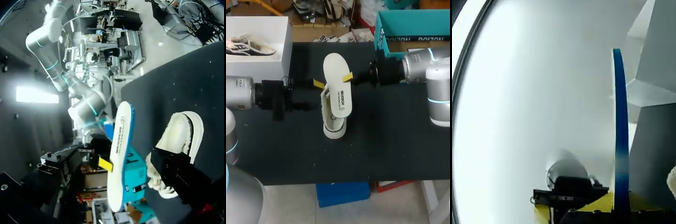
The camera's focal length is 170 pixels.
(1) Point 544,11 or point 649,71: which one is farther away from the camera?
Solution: point 544,11
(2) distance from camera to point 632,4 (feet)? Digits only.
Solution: 4.5
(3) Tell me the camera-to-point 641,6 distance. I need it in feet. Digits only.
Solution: 4.5
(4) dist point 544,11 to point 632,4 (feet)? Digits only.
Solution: 2.8
